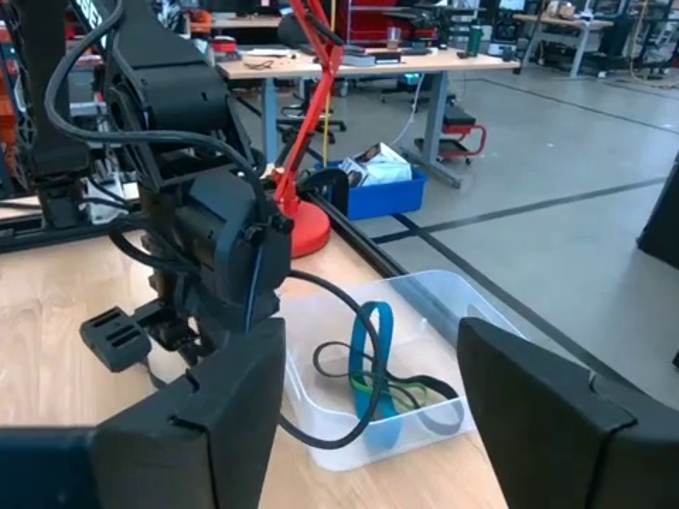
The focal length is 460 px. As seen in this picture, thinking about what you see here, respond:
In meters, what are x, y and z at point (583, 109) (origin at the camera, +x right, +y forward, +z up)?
(2.541, 4.815, 1.513)

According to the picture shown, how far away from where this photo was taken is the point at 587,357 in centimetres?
167.5

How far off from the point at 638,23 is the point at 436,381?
272.15 inches

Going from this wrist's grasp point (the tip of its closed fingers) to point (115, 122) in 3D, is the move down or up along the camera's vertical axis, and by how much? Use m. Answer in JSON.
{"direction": "up", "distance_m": 0.105}

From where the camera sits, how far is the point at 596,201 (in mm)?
2869

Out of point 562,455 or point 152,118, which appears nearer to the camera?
point 562,455

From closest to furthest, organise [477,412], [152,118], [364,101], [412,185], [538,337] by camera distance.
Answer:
[477,412]
[152,118]
[538,337]
[412,185]
[364,101]

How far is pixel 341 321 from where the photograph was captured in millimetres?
453

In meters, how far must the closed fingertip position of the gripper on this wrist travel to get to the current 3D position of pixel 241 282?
0.195

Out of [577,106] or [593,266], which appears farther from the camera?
[577,106]

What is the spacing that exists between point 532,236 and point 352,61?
1.334m

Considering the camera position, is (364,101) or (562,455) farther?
(364,101)

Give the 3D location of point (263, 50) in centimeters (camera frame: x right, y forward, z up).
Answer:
(-44.3, 264.4, 119.1)

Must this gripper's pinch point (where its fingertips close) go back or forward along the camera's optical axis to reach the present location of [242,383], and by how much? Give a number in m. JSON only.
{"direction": "back", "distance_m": 0.038}

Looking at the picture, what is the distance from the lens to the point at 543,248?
235.0cm

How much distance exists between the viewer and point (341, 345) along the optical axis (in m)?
0.463

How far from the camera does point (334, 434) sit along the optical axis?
13.65 inches

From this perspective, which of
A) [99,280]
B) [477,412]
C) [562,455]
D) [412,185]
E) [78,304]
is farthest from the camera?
[412,185]

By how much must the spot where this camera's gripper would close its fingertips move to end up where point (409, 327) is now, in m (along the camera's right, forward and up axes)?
(0.069, 0.393, -0.061)

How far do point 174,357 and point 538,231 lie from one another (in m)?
2.399

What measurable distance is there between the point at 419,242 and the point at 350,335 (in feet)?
6.309

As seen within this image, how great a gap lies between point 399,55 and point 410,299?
8.138 ft

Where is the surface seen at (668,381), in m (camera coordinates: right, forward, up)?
(1.135, 1.595, -0.438)

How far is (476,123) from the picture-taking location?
3230mm

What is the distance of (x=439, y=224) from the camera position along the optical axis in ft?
8.302

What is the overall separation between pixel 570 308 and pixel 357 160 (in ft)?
4.438

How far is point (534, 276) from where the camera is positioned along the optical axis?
6.950 feet
